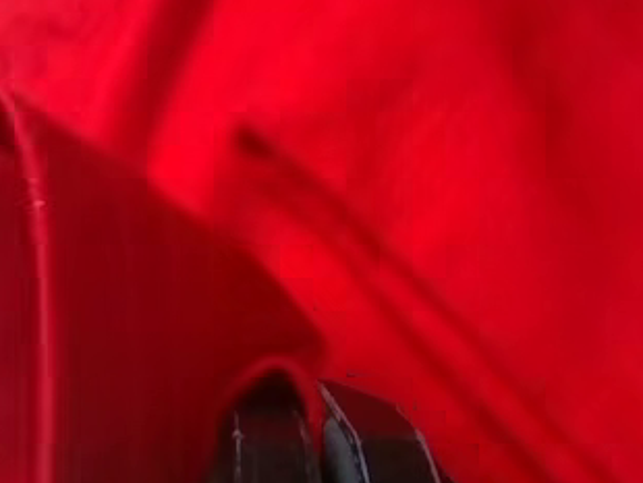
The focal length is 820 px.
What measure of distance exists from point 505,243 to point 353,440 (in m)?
0.046

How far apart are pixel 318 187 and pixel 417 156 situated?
1.5 cm

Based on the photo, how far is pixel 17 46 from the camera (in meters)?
0.189

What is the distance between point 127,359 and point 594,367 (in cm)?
5.5

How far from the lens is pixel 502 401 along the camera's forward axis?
9.9 cm

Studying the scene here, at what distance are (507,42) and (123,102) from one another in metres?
0.074

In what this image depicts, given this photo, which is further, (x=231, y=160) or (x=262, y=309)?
(x=231, y=160)

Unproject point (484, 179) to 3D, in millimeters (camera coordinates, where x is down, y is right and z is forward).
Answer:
(-8, 21, 115)

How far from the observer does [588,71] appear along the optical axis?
0.122 m

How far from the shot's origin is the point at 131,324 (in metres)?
0.075

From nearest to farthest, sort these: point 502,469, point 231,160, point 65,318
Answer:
point 65,318
point 502,469
point 231,160

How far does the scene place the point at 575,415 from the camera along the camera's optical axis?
0.095 meters

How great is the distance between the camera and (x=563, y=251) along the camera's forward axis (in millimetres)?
105

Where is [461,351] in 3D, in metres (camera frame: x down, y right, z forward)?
(0.014, 0.017, 0.105)

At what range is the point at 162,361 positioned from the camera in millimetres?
76

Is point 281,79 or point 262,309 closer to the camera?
point 262,309

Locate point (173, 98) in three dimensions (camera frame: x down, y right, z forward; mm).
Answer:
(-27, -29, 158)

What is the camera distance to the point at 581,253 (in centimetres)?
10.5

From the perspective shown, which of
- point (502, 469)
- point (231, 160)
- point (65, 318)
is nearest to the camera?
point (65, 318)

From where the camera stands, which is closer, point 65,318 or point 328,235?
point 65,318

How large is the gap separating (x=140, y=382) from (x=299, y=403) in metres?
0.015

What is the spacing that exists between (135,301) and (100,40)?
0.116 m

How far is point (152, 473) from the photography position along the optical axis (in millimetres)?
72
